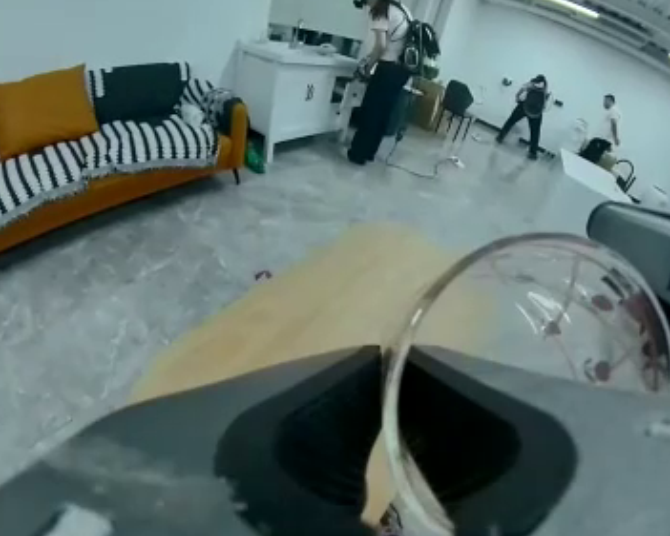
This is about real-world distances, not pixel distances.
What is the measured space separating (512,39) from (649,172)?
369.4 cm

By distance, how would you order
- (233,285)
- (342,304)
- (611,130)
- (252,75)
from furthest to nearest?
(611,130) → (252,75) → (233,285) → (342,304)

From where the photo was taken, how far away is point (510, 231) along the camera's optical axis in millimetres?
2054

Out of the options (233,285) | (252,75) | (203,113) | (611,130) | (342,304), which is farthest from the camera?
(611,130)

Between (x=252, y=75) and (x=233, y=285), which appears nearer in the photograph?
(x=233, y=285)

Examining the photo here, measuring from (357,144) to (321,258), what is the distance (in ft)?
5.600

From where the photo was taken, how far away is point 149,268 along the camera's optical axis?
48.35 inches

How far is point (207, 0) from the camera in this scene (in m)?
1.308

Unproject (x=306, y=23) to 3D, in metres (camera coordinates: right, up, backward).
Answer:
(-0.338, 2.167, -2.049)

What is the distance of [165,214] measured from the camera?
147.4cm

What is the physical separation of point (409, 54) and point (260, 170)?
133.8 cm

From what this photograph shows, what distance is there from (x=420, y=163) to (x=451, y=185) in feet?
1.462

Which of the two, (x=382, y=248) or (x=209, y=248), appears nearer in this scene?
(x=382, y=248)

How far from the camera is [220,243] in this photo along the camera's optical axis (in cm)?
142.3

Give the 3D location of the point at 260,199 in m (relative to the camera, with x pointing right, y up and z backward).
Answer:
(-0.463, 0.408, -1.734)

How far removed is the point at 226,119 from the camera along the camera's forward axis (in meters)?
1.426

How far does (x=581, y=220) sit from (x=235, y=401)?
271.5 centimetres

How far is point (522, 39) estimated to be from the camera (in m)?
3.462

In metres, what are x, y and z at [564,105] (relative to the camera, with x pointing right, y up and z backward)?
(4.134, 2.823, -3.690)

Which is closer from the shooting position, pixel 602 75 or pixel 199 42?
pixel 199 42

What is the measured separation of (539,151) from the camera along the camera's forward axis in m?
4.369

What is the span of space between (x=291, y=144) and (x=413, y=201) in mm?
1183

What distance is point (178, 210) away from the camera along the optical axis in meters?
1.513
